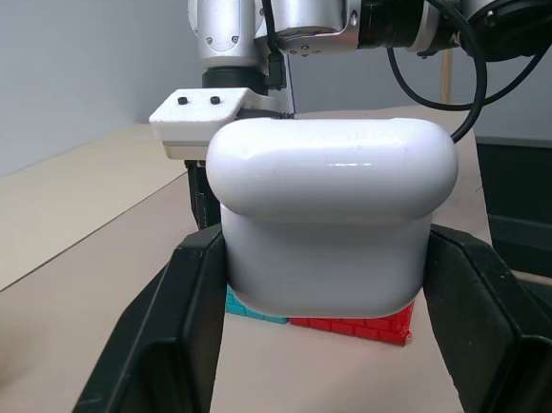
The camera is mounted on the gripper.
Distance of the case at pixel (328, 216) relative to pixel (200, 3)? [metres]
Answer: 0.236m.
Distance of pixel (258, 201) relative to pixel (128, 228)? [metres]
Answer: 0.346m.
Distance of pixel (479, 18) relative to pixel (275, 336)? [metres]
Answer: 0.240m.
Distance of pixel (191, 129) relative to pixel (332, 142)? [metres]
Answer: 0.148m.
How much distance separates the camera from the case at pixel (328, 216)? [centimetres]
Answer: 7.6cm.
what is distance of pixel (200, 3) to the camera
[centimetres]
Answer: 25.7cm.
